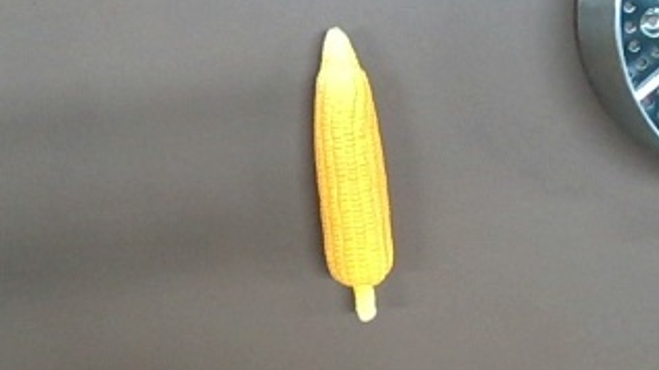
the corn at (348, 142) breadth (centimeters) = 4.6
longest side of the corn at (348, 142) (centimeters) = 21.8
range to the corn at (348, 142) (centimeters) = 55.2
